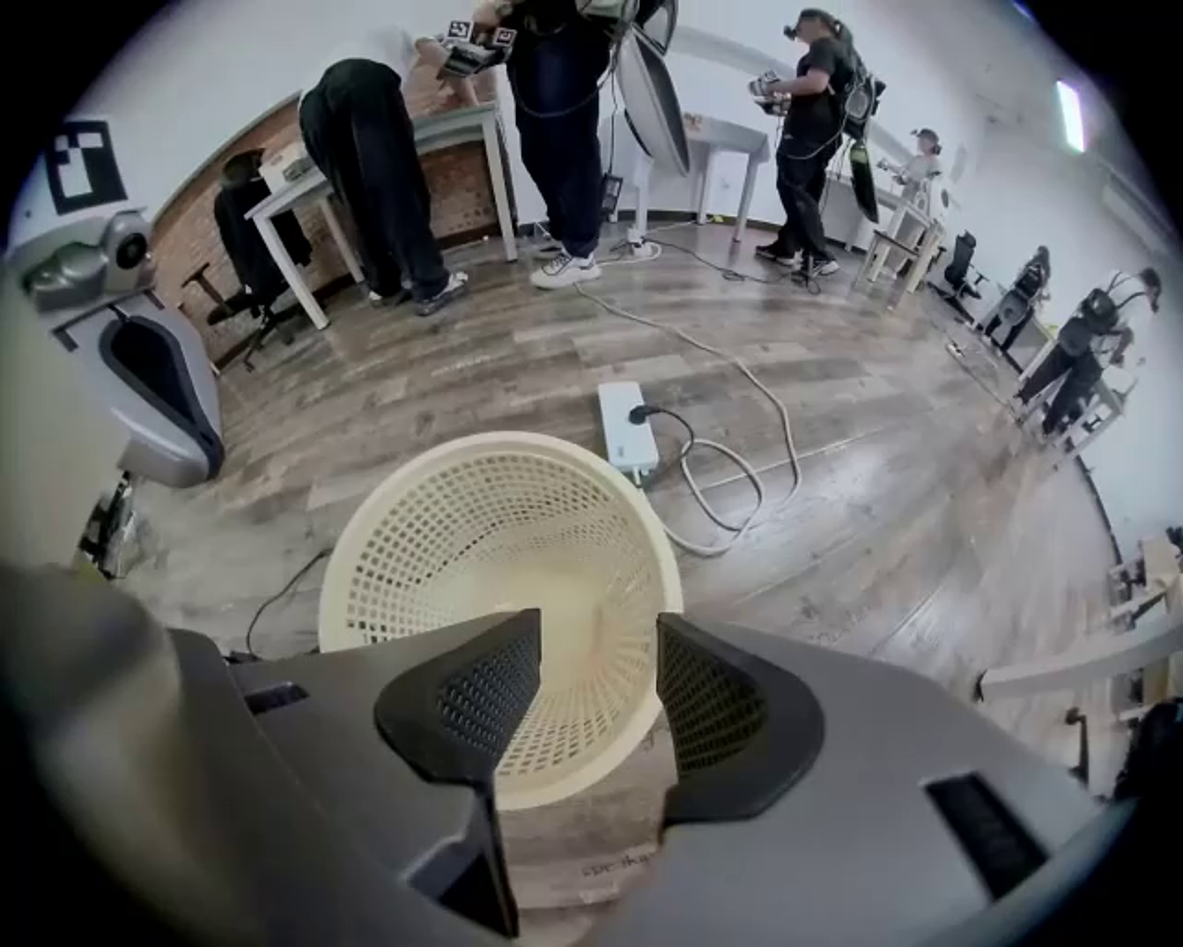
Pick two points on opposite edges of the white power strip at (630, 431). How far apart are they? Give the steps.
Real size ≈ 9.6 cm
Opposite edges: (603, 438), (650, 427)
Apparent size = √((650 − 603)² + (438 − 427)²) = 48 px
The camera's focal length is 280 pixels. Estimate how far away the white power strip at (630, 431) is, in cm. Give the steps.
Distance from the camera = focal length × real size / apparent size = 280 × 9.6 / 48 = 56.0 cm
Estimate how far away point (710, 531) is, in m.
0.452
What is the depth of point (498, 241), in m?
1.435
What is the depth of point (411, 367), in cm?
73.9
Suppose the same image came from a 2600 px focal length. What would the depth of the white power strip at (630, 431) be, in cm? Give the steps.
Distance from the camera = focal length × real size / apparent size = 2600 × 9.6 / 48 = 520.0 cm
